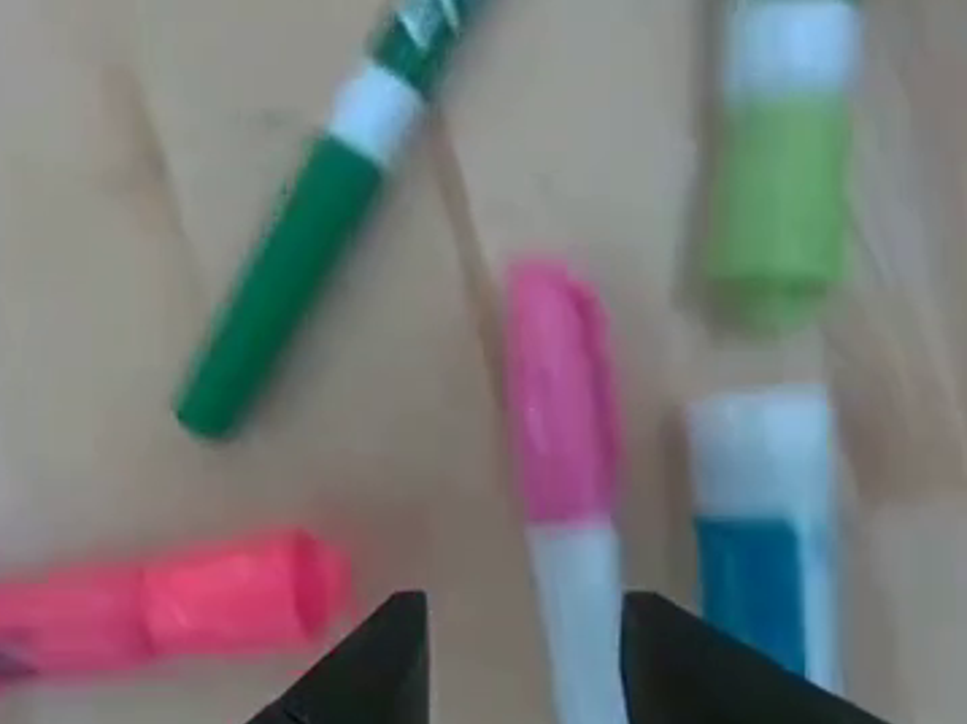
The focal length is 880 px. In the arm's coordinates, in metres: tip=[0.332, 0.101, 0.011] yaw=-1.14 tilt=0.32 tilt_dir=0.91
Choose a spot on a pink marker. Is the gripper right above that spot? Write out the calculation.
Pink marker: at (560, 357)
Spot straight below the gripper: (533, 584)
Gap right in the image ~ 0.003 m
Gap up in the image ~ 0.033 m
Image right, in the arm's axes = (cos(yaw), sin(yaw)) = (cos(-1.14), sin(-1.14)) = (0.418, -0.909)
Image up, in the arm's axes = (-sin(yaw), cos(yaw)) = (0.909, 0.418)
Move = gap right * image right + gap up * image up = 0.003 * (0.418, -0.909) + 0.033 * (0.909, 0.418) = (0.031, 0.011) m
New position = tip + move = (0.332, 0.101) + (0.031, 0.011) = (0.363, 0.112) m
Distance to move = sqrt(0.031**2 + 0.011**2) = 0.033 m
Lined up (within 0.02 m)? 0.033 >= 0.02, so no
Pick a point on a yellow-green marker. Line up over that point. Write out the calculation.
Yellow-green marker: at (790, 63)
Spot straight below the gripper: (533, 584)
Gap right in the image ~ 0.031 m
Gap up in the image ~ 0.069 m
Image right, in the arm's axes = (cos(yaw), sin(yaw)) = (cos(-1.14), sin(-1.14)) = (0.418, -0.909)
Image up, in the arm's axes = (-sin(yaw), cos(yaw)) = (0.909, 0.418)
Move = gap right * image right + gap up * image up = 0.031 * (0.418, -0.909) + 0.069 * (0.909, 0.418) = (0.076, 0.001) m
New position = tip + move = (0.332, 0.101) + (0.076, 0.001) = (0.408, 0.102) m
Distance to move = sqrt(0.076**2 + 0.001**2) = 0.076 m
Already lined up (within 0.02 m)? 0.076 >= 0.02, so no
